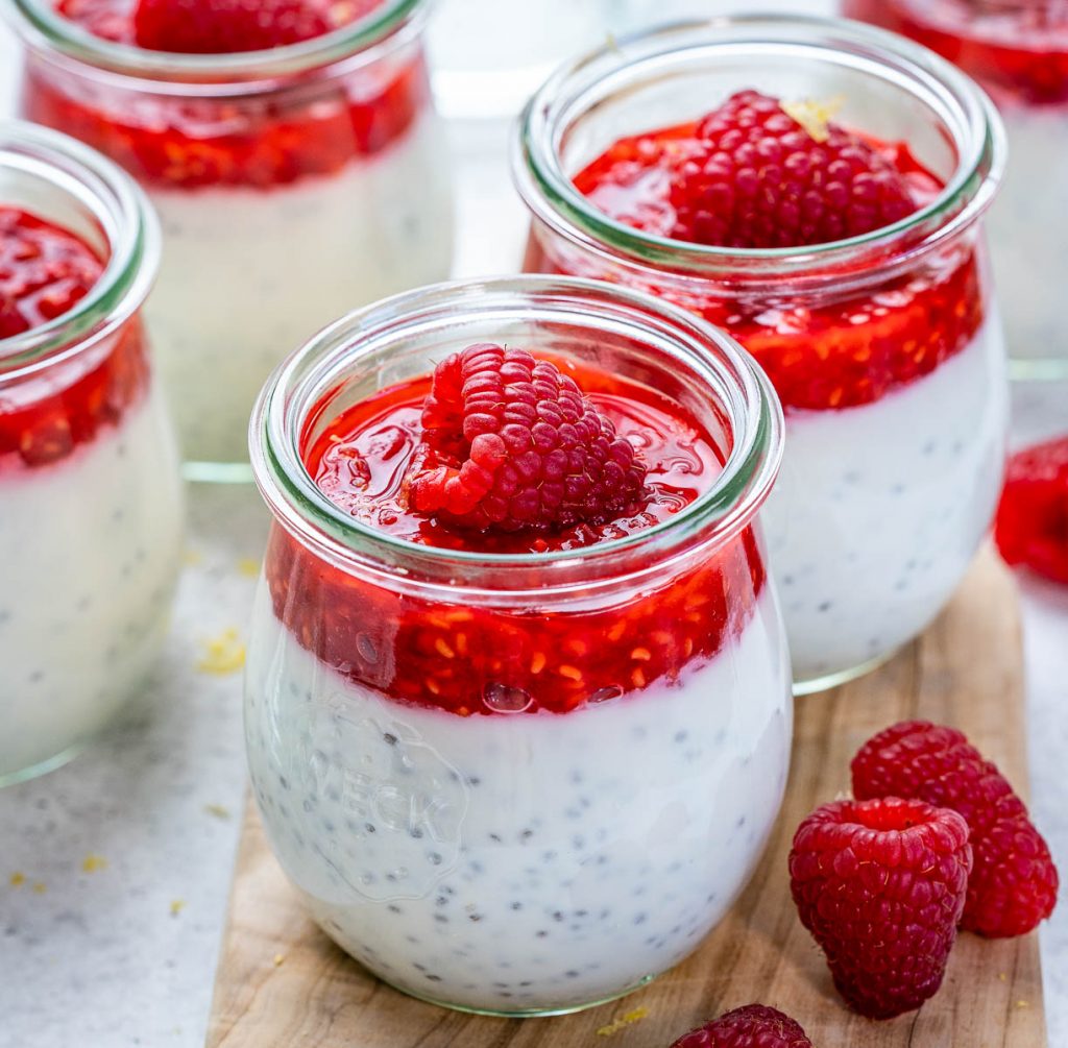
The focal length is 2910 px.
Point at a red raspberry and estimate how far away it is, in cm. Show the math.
Pixel: (782, 180)
Edge pixels: (675, 174), (907, 189)
Size in the image = sqrt((907 - 675)**2 + (189 - 174)**2) = 232 px
Physical size ~ 3.3 cm
Depth = focal length * physical size / size in the image = 2910 * 3.3 / 232 = 41.4 cm
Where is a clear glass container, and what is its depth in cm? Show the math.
Pixel: (507, 774)
Edge pixels: (513, 1014), (524, 282)
Size in the image = sqrt((524 - 513)**2 + (1014 - 282)**2) = 732 px
Physical size ~ 9.2 cm
Depth = focal length * physical size / size in the image = 2910 * 9.2 / 732 = 36.6 cm
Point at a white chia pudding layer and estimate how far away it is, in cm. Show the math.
Pixel: (519, 820)
Edge pixels: (267, 824), (775, 811)
Size in the image = sqrt((775 - 267)**2 + (824 - 811)**2) = 508 px
Physical size ~ 6.4 cm
Depth = focal length * physical size / size in the image = 2910 * 6.4 / 508 = 36.7 cm
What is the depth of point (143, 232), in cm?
42.8
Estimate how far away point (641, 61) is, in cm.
45.8
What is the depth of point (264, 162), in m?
0.47
